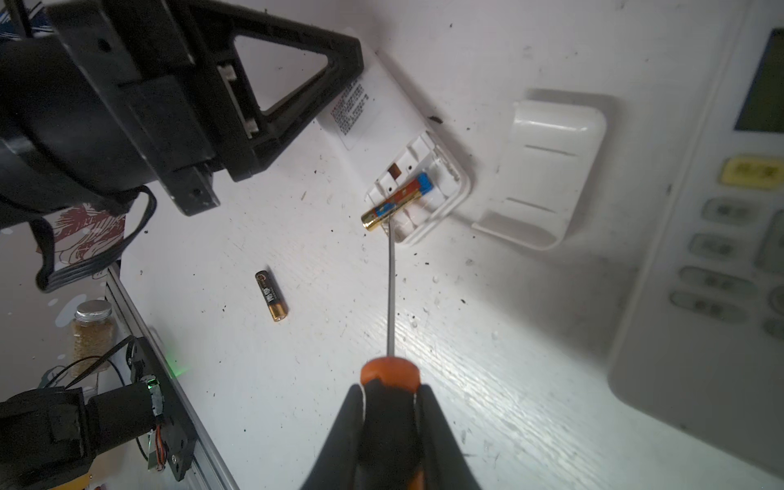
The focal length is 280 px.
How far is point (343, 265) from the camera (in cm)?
18.9
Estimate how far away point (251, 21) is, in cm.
11.2
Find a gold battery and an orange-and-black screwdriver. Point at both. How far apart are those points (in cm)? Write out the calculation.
Gold battery: pixel (276, 305), depth ≈ 22.3 cm
Orange-and-black screwdriver: pixel (390, 446), depth ≈ 7.3 cm
Offset in the image plane ≈ 9.3 cm
Depth offset = 22.3 - 7.3 = 15.0 cm
Straight-line distance = sqrt(offset in the image plane^2 + depth offset^2) = sqrt(9.3^2 + 15.0^2) = 17.6 cm
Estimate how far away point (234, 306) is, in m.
0.274
